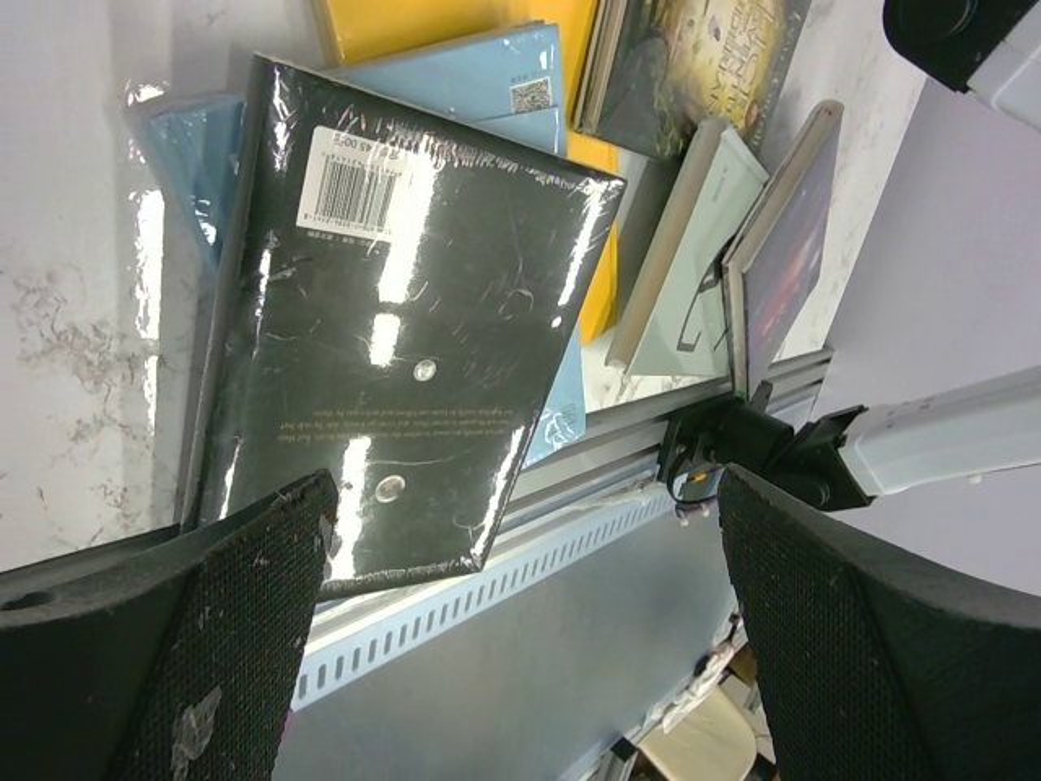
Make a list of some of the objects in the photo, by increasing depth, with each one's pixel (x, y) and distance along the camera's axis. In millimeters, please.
1. blue book: [194, 148], 191 mm
2. black book: [402, 290], 235 mm
3. blue book: [518, 70], 240 mm
4. dark illustrated book: [656, 70], 310 mm
5. pale green book: [674, 322], 406 mm
6. dark illustrated book: [771, 266], 457 mm

